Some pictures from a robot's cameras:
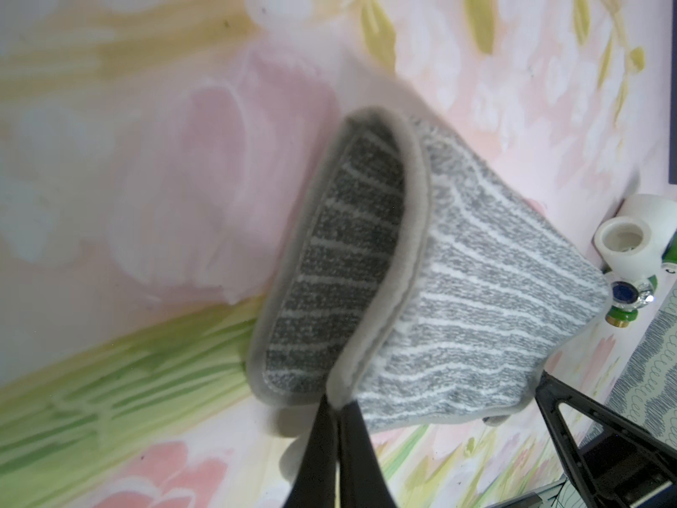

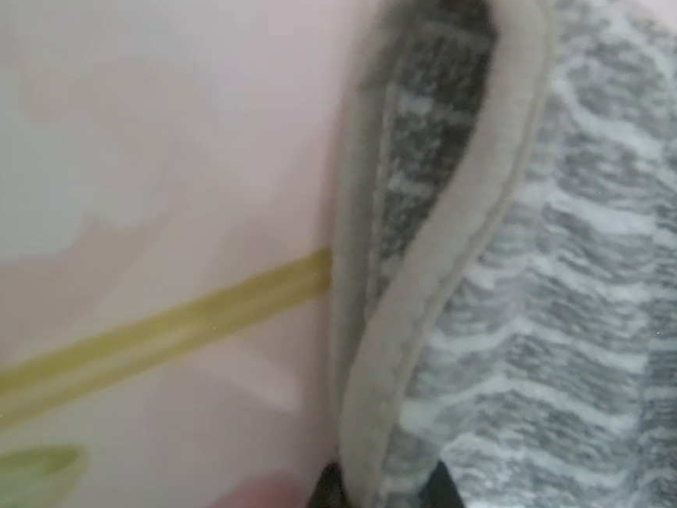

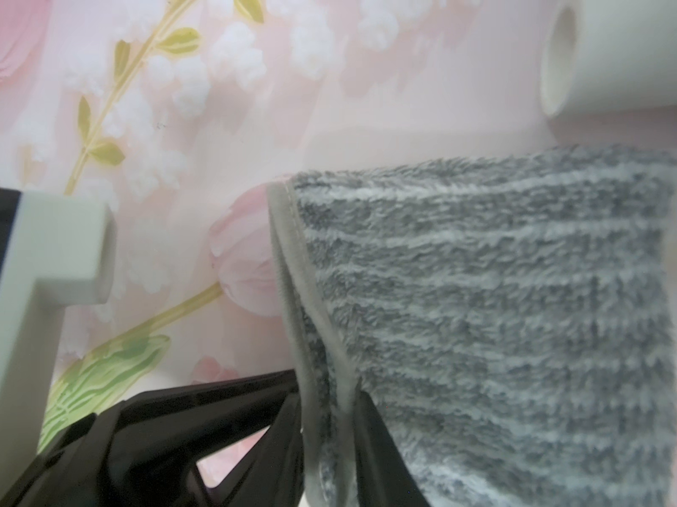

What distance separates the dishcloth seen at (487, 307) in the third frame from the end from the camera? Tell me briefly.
Roughly 5.9 in.

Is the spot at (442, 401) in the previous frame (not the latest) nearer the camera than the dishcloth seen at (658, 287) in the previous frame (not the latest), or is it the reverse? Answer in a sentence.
The spot at (442, 401) in the previous frame (not the latest) is closest.

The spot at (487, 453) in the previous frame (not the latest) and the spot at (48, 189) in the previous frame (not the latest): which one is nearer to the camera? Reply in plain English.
Should be the spot at (48, 189) in the previous frame (not the latest).

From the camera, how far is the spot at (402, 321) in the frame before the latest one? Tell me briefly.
About 3.0 in.

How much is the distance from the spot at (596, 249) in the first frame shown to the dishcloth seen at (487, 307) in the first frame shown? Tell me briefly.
About 7.7 in, straight-line.

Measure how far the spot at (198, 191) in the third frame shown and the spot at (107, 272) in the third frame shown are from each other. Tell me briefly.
Best guess: 2.9 in.

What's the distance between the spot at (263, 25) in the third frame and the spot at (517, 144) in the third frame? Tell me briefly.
Just about 5.0 in.

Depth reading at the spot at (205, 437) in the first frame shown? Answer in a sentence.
That's 4.2 in.

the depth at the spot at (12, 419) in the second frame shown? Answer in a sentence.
The spot at (12, 419) in the second frame shown sits about 2.9 in away.

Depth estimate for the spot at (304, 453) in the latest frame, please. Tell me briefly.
About 4.3 in from the camera.

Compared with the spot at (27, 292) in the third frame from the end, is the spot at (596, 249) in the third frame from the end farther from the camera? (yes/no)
Yes

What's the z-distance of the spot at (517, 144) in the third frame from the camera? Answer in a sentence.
I'd say 4.5 in.

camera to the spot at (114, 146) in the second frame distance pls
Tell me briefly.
Looks like 2.7 in.

